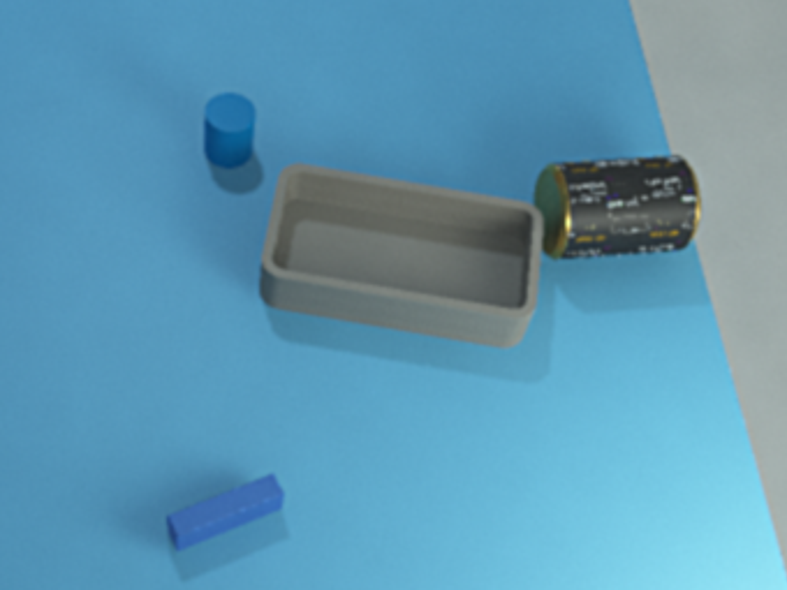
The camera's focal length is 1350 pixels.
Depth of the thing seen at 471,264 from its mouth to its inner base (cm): 3.5
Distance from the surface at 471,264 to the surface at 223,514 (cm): 29.5
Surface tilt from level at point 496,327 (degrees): 89
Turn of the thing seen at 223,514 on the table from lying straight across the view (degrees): 28
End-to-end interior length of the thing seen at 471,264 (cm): 19.1
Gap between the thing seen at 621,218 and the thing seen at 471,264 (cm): 0.6
